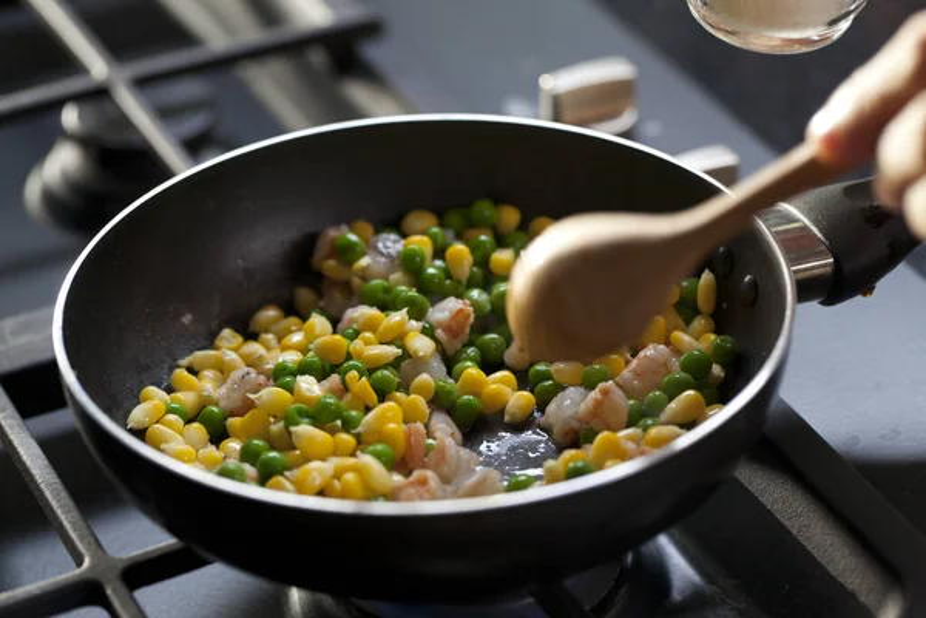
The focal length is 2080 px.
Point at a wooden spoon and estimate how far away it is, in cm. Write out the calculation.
Location: (633, 261)
Edges: (513, 329), (821, 162)
Apparent size = sqrt((821 - 513)**2 + (329 - 162)**2) = 350 px
Physical size ~ 9.6 cm
Distance = focal length * physical size / apparent size = 2080 * 9.6 / 350 = 57.1 cm
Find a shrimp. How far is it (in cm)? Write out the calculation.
Location: (451, 322)
Edges: (451, 353), (452, 297)
Apparent size = sqrt((452 - 451)**2 + (353 - 297)**2) = 56 px
Physical size ~ 1.8 cm
Distance = focal length * physical size / apparent size = 2080 * 1.8 / 56 = 66.9 cm
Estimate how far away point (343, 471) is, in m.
0.599
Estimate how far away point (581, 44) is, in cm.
90.2
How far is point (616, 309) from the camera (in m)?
0.576
